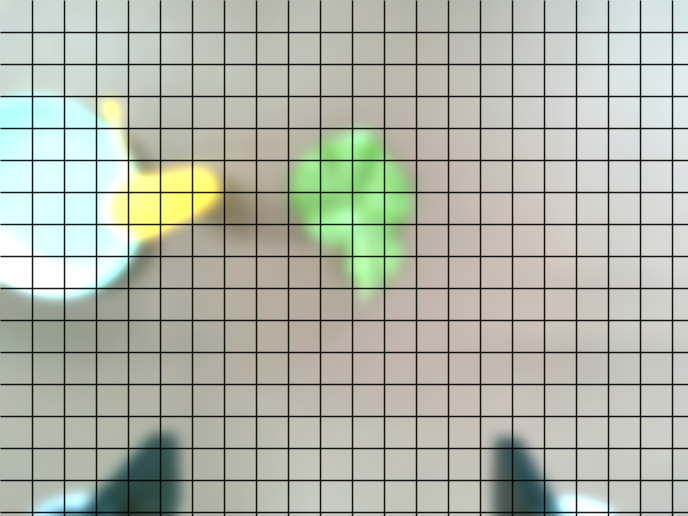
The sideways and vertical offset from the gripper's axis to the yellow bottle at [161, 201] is 154mm left and 71mm up.
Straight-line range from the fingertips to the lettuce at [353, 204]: 395mm.
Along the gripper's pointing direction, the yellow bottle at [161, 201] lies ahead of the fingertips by 265mm.
